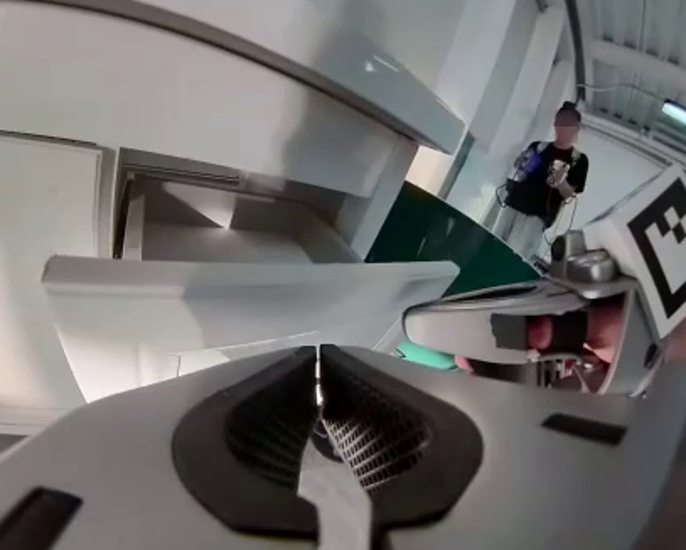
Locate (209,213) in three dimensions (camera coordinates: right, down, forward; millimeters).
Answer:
(-168, -74, 287)

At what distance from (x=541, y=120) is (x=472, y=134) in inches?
50.92

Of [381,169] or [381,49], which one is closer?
[381,49]

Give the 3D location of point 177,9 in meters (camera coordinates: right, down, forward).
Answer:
(-0.083, -0.133, 0.070)

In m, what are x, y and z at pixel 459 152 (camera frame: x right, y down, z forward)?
(0.894, -0.885, 1.691)

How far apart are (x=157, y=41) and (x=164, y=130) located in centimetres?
6.1

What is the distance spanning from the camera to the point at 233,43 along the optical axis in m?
0.107

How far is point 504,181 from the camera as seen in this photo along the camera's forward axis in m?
1.680

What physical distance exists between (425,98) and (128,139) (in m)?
0.257

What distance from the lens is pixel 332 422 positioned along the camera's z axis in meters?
0.104

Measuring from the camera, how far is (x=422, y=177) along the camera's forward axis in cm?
113.3

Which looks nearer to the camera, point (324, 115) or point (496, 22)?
point (324, 115)

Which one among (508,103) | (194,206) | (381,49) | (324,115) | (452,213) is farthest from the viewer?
(508,103)

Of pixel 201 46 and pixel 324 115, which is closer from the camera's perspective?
pixel 201 46

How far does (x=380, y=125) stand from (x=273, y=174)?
0.128m

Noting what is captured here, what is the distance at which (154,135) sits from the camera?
0.131m

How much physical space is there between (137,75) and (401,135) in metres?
0.262

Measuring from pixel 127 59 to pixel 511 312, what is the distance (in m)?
0.268

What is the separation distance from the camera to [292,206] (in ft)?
1.155

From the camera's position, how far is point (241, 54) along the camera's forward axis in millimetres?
125

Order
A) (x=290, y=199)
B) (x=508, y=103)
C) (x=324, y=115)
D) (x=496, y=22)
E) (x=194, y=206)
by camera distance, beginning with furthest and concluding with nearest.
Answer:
(x=508, y=103), (x=496, y=22), (x=290, y=199), (x=194, y=206), (x=324, y=115)

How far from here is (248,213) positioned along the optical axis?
12.66 inches

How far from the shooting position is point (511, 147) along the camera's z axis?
1.587 meters
